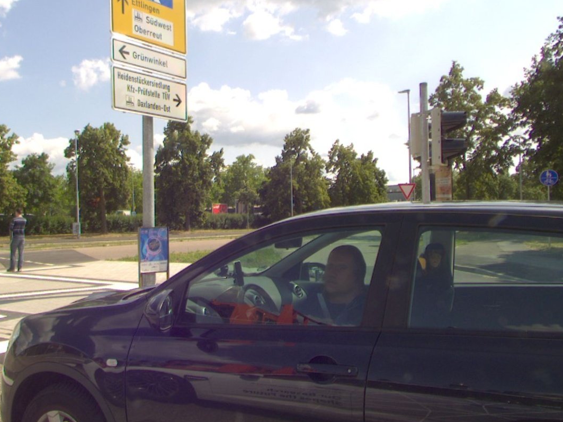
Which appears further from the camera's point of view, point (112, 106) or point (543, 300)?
point (112, 106)

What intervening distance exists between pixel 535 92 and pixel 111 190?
1341 inches

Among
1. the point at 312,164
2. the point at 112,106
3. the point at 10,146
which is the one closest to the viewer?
the point at 112,106

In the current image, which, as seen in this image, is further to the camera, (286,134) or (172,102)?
(286,134)

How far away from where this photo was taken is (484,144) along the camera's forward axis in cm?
3926

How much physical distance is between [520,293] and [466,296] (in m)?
0.29

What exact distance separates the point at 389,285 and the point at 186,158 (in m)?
48.4

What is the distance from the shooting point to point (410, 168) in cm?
3216

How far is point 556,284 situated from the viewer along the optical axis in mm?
3041

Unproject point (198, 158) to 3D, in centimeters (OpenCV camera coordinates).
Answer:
(-844, -514, 5196)

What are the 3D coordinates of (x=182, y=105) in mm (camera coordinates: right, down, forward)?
(-2088, -2123, 10738)

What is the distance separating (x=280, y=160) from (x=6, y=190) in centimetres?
3832

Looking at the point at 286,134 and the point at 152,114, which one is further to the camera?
the point at 286,134

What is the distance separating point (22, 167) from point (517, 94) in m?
41.8

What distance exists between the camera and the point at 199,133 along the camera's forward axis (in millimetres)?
52195

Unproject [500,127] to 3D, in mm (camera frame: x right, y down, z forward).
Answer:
(13524, -5016, 34775)

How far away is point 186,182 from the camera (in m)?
50.3

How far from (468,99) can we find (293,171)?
32.7 metres

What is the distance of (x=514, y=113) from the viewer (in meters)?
35.9

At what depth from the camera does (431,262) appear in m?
2.10

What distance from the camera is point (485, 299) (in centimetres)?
325

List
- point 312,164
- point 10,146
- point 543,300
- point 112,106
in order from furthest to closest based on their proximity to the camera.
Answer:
1. point 312,164
2. point 10,146
3. point 112,106
4. point 543,300

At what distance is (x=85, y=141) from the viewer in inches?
1696
